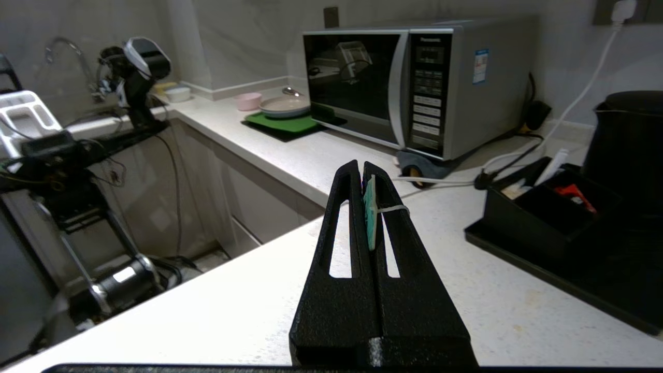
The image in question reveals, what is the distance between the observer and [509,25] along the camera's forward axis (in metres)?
0.703

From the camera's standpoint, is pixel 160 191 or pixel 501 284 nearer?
pixel 501 284

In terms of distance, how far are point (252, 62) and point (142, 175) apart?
71.6 cm

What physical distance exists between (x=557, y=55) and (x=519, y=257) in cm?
59.1

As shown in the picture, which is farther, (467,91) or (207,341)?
(467,91)

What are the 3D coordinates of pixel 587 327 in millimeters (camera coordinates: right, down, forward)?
(290, 153, 378)

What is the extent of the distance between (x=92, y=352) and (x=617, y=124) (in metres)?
0.754

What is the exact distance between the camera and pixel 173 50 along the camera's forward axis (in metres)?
1.768

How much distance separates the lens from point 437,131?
69.2 centimetres

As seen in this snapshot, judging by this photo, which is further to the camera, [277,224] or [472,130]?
[277,224]

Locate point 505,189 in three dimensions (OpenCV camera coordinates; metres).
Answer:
(0.257, -0.004, 0.498)

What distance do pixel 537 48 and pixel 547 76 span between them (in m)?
0.072

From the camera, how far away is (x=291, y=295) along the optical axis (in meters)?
0.456

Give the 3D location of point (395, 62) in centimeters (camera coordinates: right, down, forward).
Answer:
(13.1, -26.6, 69.1)

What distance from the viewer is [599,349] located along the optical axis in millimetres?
354

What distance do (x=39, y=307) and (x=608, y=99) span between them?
192.3 centimetres

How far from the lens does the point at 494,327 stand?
0.389 metres

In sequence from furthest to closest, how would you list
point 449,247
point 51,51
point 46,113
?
point 51,51
point 46,113
point 449,247

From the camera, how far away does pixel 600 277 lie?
432 mm

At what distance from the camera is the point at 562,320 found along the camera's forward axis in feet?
1.277

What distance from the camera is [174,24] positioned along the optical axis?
161.4cm

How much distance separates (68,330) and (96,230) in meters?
0.418

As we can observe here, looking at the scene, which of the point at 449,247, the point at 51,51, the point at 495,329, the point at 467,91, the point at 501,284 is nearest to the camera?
the point at 495,329
